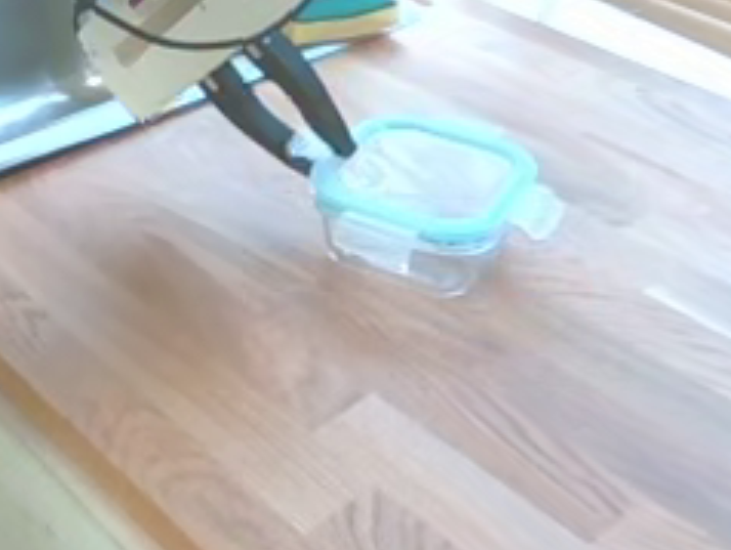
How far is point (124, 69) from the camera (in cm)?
84.0
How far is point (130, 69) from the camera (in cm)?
83.7
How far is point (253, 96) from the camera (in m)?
0.819
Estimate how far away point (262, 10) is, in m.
0.751
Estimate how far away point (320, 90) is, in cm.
79.5
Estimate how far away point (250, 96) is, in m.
0.818
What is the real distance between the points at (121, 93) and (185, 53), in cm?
7.4
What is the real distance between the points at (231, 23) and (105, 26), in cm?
10.3
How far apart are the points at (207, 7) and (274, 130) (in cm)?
10.0
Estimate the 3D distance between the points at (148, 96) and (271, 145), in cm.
9.4
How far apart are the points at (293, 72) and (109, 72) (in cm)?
14.3
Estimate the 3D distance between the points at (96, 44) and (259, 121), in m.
0.127
